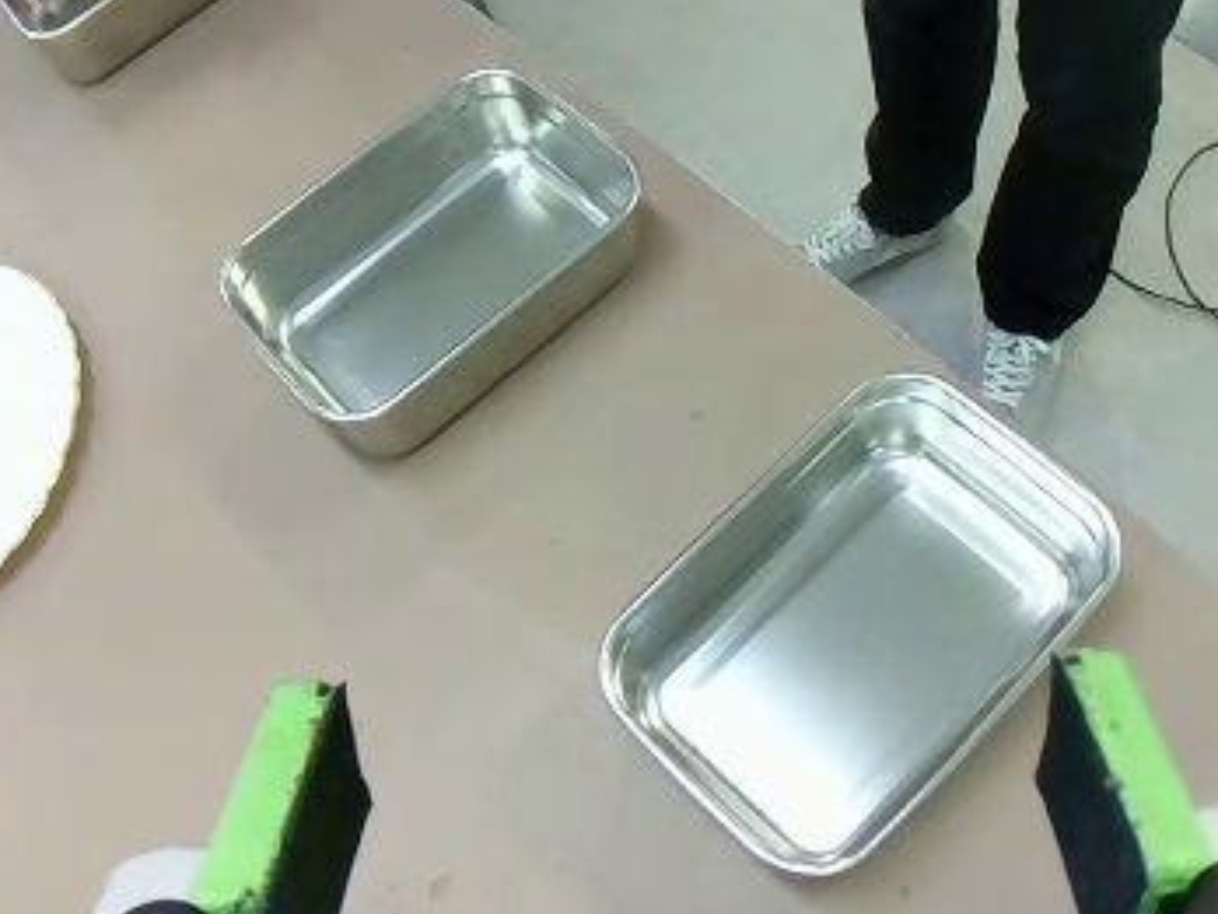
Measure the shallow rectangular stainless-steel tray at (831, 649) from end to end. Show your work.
Real span ≈ 18.7 cm
Opposite edges: (691, 788), (1031, 449)
Apparent span = sqrt((1031 - 691)^2 + (788 - 449)^2) = 480 px
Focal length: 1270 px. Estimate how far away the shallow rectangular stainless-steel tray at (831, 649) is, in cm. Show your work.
Distance from the camera = focal length * real span / apparent span = 1270 * 18.7 / 480 = 49.5 cm
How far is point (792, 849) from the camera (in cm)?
46.0
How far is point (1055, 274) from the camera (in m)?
1.38
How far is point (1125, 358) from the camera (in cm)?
153.1
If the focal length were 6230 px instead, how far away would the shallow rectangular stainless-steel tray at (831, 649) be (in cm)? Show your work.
Distance from the camera = focal length * real span / apparent span = 6230 * 18.7 / 480 = 242.7 cm
